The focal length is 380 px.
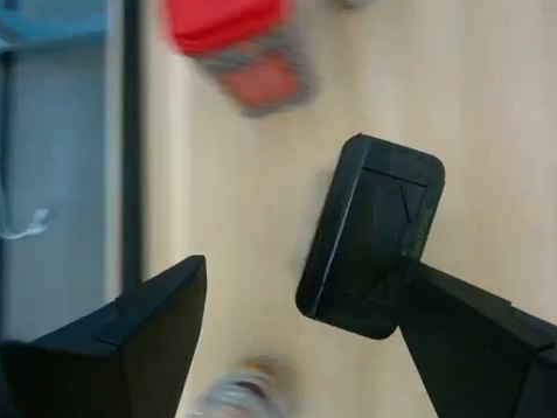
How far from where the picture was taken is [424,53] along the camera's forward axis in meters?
0.179

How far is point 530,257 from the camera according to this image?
164 millimetres

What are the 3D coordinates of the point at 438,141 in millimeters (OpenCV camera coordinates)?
(73, -31, 175)

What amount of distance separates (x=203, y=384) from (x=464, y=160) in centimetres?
16.9

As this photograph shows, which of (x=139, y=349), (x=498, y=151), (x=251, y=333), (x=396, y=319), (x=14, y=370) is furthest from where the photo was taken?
(x=251, y=333)

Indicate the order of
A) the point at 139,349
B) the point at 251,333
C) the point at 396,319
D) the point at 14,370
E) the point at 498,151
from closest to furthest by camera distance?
1. the point at 14,370
2. the point at 139,349
3. the point at 396,319
4. the point at 498,151
5. the point at 251,333

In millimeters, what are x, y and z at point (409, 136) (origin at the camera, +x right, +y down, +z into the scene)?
(61, -34, 179)

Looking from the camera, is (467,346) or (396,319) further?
(396,319)

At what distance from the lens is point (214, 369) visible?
0.637ft

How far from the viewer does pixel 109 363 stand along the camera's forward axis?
2.03 inches

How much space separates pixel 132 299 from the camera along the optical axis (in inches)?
2.93

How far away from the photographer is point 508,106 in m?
0.169

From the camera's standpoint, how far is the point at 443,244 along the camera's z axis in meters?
0.173

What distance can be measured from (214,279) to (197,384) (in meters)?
0.056

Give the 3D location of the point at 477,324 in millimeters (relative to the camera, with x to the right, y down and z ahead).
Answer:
(36, 21, 70)

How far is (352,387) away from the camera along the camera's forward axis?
178mm

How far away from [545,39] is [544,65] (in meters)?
0.012

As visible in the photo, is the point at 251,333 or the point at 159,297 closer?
the point at 159,297

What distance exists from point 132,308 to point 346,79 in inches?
6.11

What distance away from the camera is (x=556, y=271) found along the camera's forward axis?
0.530 feet

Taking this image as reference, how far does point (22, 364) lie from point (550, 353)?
7.0 centimetres

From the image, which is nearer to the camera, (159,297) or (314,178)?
(159,297)

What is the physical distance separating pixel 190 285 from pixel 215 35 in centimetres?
7.0
